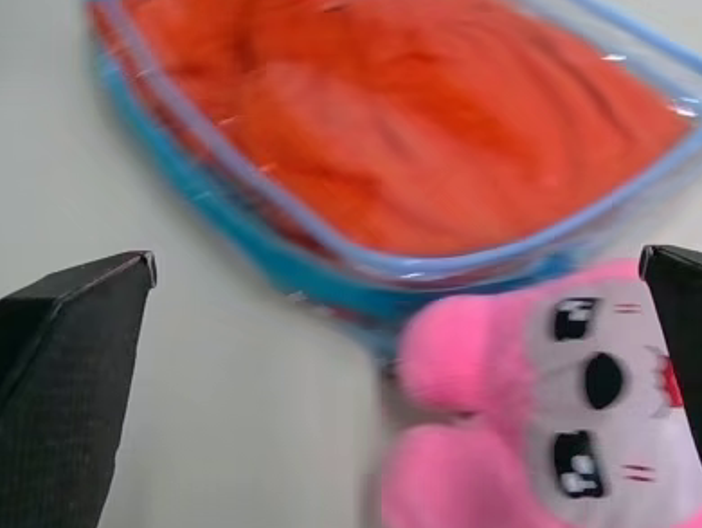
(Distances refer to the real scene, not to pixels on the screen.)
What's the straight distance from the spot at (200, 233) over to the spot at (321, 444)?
Around 9.2 cm.
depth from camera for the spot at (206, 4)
Around 30.2 cm.
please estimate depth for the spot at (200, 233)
Around 25.8 cm.
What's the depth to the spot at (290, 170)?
Around 25.0 cm.
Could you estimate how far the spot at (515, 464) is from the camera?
Around 17.4 cm.
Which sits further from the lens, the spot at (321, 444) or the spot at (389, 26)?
The spot at (389, 26).
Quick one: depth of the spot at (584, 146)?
Around 25.3 cm.
